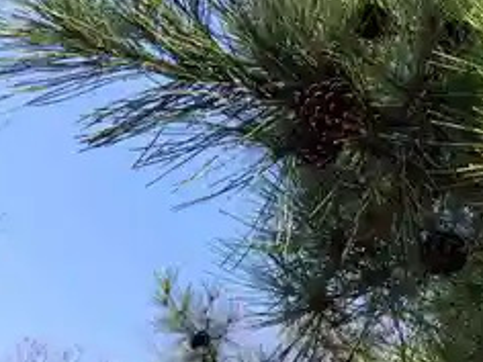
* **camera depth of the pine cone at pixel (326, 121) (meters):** 1.25
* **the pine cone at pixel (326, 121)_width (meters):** 0.07
